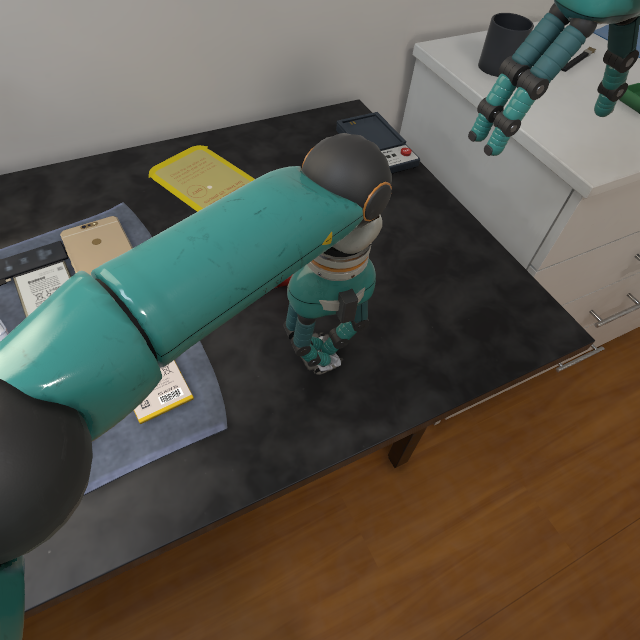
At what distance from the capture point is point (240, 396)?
554mm

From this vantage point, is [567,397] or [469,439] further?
[567,397]

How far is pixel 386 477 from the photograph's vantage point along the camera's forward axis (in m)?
1.275

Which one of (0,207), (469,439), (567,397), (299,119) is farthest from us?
(567,397)

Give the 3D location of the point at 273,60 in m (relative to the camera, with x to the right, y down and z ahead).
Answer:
(-0.079, -0.438, 0.835)

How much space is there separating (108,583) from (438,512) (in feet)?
2.563

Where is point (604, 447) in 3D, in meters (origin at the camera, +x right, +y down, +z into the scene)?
(0.787, 0.353, 1.367)

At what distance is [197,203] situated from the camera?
2.422 feet

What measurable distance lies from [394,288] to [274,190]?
14.31 inches

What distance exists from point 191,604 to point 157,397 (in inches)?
30.17

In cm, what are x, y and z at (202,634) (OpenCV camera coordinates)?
(-24.9, 66.5, 104.5)

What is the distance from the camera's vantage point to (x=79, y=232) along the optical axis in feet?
2.216

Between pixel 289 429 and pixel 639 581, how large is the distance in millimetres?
1125

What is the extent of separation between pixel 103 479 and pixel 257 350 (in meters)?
0.212

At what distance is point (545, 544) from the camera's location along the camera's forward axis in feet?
3.942

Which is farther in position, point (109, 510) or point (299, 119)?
point (299, 119)

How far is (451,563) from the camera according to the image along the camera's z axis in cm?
116.2

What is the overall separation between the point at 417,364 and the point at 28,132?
0.665 m

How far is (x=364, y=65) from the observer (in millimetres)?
924

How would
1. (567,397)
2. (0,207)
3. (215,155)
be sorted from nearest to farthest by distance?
(0,207), (215,155), (567,397)

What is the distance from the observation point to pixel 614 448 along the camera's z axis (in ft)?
4.485

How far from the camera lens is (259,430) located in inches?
20.90

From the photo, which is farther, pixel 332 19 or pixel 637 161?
pixel 332 19
